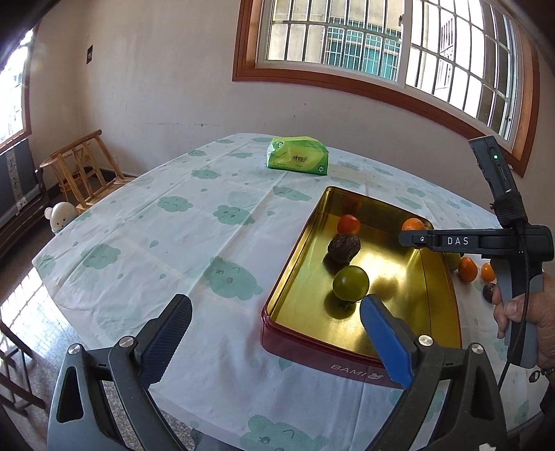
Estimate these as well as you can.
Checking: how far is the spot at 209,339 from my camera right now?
The camera is separated from the spot at 209,339 by 16.2 cm.
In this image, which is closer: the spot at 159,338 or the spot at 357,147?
Between the spot at 357,147 and the spot at 159,338, the nearer to the camera turns out to be the spot at 159,338.
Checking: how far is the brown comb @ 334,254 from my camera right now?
I don't see the brown comb anywhere in the frame.
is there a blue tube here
No
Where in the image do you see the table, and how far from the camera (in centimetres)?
146,222, 27.2 cm
